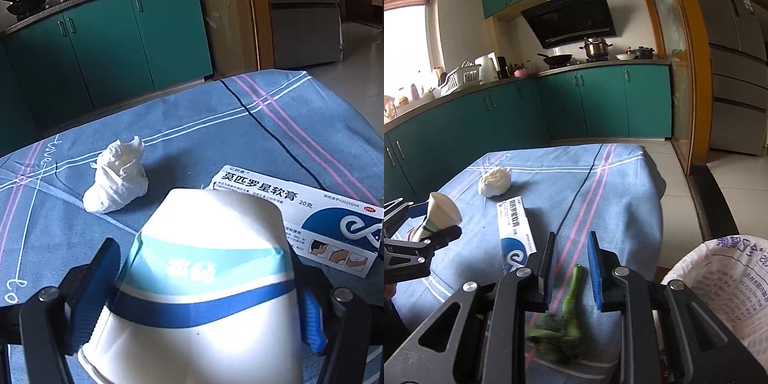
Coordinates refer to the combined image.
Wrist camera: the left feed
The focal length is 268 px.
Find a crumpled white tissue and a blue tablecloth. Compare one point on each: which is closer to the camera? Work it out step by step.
Crumpled white tissue: at (119, 181), depth ≈ 21.3 cm
Blue tablecloth: at (188, 130), depth ≈ 33.2 cm
Depths: 21.3 < 33.2
Closer to the camera: crumpled white tissue
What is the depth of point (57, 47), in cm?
134.3
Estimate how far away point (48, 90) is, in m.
1.474
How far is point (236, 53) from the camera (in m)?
1.345
